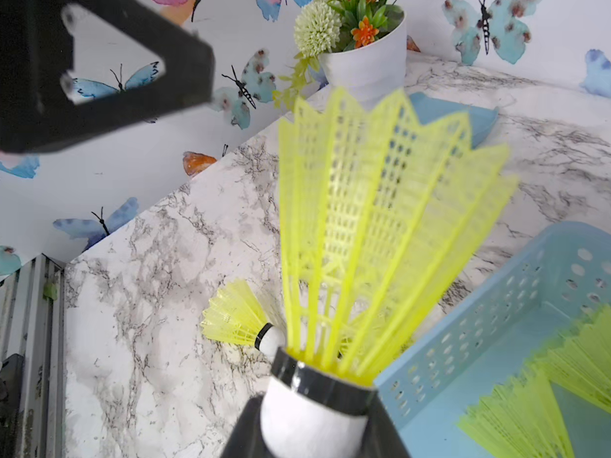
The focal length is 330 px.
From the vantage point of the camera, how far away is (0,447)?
0.347m

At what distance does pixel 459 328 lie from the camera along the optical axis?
21.9cm

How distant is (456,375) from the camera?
0.843 feet

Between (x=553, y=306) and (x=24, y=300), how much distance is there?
2.260ft

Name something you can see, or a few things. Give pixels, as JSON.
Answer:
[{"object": "flat blue dish", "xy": [478, 121]}]

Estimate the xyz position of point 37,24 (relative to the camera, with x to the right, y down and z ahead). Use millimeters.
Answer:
(-73, -52, 89)

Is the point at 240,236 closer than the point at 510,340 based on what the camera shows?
No

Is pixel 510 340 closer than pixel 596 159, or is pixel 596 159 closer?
pixel 510 340

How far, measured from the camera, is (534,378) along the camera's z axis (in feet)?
0.658

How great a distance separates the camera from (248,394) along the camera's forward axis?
311mm

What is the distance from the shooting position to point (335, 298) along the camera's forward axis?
7.8 centimetres

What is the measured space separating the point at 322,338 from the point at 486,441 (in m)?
0.195

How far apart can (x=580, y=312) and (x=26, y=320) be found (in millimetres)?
666

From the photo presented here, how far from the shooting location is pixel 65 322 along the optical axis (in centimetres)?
45.8

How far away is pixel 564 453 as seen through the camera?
0.191 m

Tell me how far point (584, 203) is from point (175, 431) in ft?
1.451

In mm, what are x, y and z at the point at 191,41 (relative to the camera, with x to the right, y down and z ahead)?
(-30, -46, 87)

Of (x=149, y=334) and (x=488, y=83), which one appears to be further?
(x=488, y=83)
